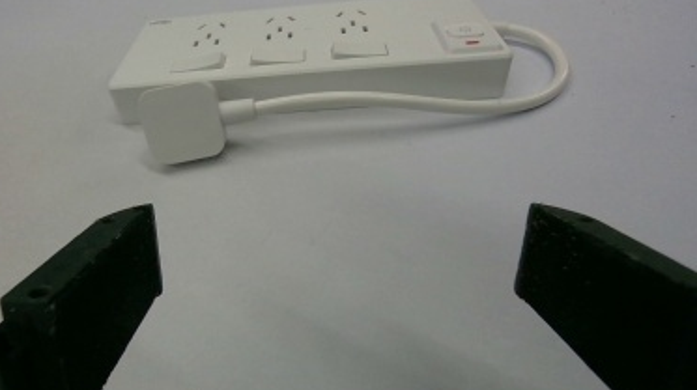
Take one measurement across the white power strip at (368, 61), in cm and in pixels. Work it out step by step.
Physical size ≈ 25.5 cm
Edge pixels: (114, 100), (543, 35)
Size in the image = √((543 − 114)² + (100 − 35)²) = 434 px
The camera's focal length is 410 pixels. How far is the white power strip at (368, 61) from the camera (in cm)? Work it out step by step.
Distance from the camera = focal length × physical size ÷ size in the image = 410 × 25.5 ÷ 434 = 24.1 cm
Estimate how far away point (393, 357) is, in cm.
12.7
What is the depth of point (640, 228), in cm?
15.3
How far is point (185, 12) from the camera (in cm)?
34.3
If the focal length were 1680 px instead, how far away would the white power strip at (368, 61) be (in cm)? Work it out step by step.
Distance from the camera = focal length × physical size ÷ size in the image = 1680 × 25.5 ÷ 434 = 98.7 cm
